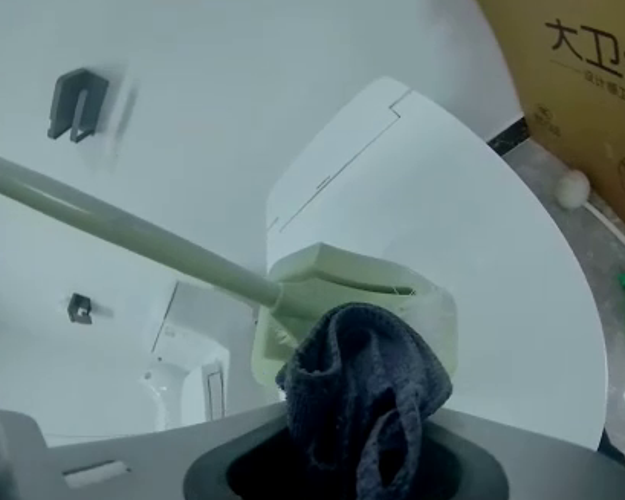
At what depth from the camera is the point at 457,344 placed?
14.7cm

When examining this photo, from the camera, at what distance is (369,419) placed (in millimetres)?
66

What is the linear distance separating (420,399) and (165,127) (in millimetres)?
770

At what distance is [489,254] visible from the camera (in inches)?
6.07

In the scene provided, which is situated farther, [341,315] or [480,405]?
[480,405]

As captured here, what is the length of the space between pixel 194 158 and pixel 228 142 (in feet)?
0.369

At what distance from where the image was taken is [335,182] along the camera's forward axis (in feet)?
1.272

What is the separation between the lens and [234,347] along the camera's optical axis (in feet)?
2.455

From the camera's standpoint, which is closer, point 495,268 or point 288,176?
point 495,268

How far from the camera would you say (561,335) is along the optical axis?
0.301 feet

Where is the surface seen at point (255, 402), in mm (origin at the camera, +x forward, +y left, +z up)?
(697, 213, -522)

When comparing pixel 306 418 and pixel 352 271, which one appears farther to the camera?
pixel 352 271

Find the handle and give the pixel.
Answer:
[112,230]

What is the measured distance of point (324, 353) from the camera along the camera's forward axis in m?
0.082

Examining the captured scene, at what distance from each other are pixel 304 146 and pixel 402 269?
59.1cm

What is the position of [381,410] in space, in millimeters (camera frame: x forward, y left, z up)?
(68, -23, -57)

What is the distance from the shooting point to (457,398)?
5.09 inches

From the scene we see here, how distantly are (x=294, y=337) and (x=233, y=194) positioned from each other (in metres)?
0.695
